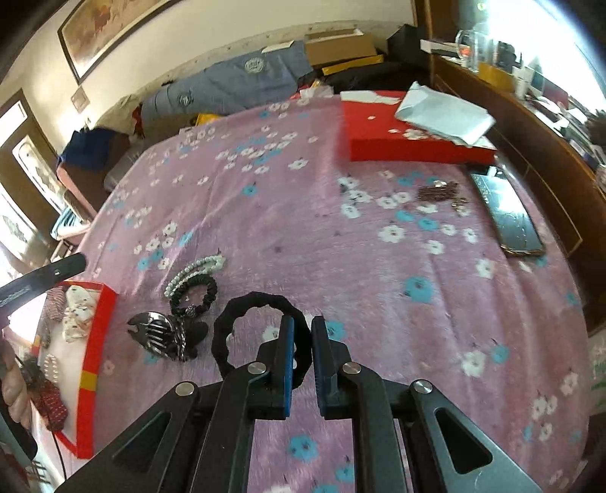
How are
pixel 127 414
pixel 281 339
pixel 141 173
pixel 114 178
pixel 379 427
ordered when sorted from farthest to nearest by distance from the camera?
pixel 114 178 > pixel 141 173 > pixel 127 414 > pixel 281 339 > pixel 379 427

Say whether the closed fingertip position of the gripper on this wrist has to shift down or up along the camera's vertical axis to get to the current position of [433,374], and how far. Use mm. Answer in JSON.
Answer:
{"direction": "down", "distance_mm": 53}

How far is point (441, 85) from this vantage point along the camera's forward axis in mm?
640

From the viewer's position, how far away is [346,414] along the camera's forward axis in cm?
6.5

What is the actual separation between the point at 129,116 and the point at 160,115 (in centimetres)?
36.2

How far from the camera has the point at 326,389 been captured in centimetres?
7.1

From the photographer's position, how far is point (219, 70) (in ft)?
3.596

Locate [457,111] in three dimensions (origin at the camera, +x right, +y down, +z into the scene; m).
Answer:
(0.284, -0.268, 0.280)

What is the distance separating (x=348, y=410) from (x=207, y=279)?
205 mm

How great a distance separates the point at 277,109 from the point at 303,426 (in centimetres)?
55.8

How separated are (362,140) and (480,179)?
0.176 m

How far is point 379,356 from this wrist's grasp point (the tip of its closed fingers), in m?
0.082

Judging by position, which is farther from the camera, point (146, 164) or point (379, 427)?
point (146, 164)

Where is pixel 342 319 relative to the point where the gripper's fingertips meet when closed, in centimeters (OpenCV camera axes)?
(3.5, 1.3, 5.9)

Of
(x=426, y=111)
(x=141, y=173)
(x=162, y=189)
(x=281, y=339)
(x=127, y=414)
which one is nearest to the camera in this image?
(x=281, y=339)

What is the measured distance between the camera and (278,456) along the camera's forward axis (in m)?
0.135

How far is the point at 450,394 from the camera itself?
13.3cm

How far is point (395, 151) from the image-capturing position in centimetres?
27.4

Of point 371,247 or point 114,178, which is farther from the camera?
point 114,178

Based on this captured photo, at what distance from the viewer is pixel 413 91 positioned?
1.062 ft

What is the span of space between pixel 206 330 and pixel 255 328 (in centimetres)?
5.0

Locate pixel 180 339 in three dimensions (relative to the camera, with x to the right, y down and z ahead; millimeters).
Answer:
(-106, 70, 179)

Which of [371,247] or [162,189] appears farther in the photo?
[162,189]

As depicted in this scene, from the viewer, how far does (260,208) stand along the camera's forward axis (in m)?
0.282

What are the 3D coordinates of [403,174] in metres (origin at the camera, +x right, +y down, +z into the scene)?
(0.136, -0.114, 0.268)

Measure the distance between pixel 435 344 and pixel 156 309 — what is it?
0.947 feet

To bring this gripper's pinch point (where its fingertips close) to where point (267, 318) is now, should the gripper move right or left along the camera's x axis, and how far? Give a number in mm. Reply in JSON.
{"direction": "left", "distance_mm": 30}
